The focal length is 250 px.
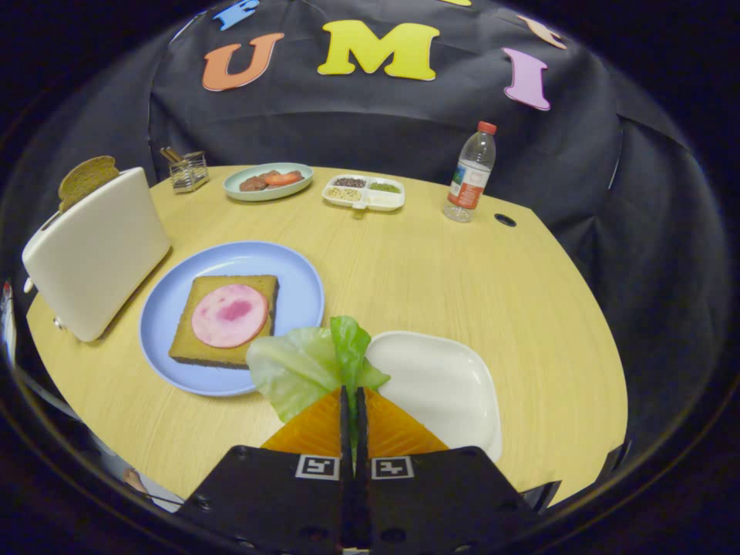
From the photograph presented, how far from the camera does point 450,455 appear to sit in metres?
0.059

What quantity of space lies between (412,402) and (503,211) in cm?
56.6

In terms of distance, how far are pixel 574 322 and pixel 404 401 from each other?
31.2 centimetres

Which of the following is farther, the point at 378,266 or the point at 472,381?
the point at 378,266

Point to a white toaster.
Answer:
[95, 250]

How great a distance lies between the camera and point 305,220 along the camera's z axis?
15.79 inches

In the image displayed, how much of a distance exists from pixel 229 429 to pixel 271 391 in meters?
0.064

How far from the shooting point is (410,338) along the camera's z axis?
24.0 cm

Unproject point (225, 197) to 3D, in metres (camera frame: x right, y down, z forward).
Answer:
(-0.317, -0.205, 0.454)

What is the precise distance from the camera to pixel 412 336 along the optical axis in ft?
0.793

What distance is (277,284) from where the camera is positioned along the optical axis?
25.8cm

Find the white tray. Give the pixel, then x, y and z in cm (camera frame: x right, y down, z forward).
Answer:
(442, 385), at (6.7, 11.3, 20.1)

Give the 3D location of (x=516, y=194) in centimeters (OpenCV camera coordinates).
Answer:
(50.7, -33.0, 70.1)

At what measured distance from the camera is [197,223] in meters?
0.362

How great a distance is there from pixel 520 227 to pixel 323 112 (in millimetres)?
666

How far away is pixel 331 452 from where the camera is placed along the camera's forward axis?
0.071m

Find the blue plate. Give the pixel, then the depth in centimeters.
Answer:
(250, 262), 28.5 centimeters

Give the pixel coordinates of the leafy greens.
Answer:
(307, 362)

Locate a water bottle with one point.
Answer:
[471, 173]

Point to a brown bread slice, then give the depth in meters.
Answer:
(188, 343), 0.176 meters

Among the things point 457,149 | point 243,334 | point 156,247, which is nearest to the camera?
point 243,334

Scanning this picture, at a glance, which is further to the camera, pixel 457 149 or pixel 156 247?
pixel 457 149

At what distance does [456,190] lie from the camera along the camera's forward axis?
42.1 cm
